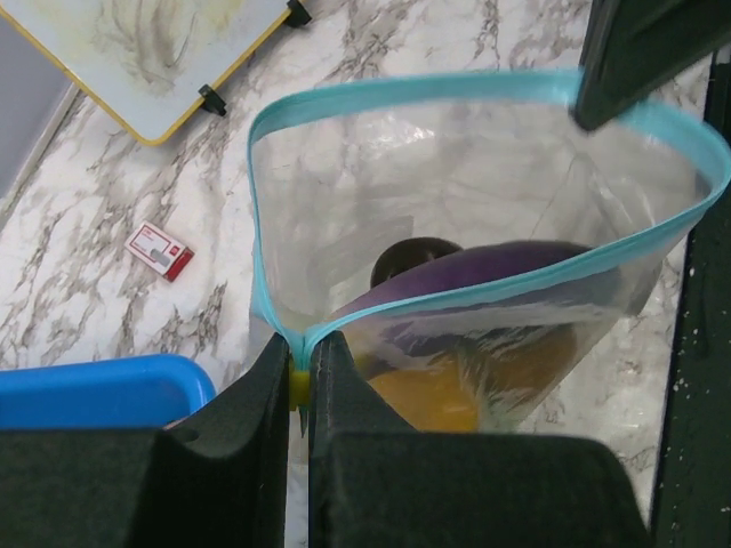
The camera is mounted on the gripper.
For the log: distance between the point at column 705, row 35 and the point at column 139, row 193? I need it in cm. Just the number. Answer: 51.7
How far is the point at column 139, row 193 from where the picture was taken? I need it in cm. Just the number. Answer: 54.4
Need to know if the point at column 705, row 35 is further from the camera than the point at column 154, row 217. (yes/no) Answer: no
Estimate the real-world distance between the point at column 154, row 217 and the point at column 77, row 372. I need it in cm. Just the number. Answer: 24.3
Can you estimate how far the point at column 210, row 367 is from the point at column 725, row 219? I need it in cm. Just the number. Answer: 44.4
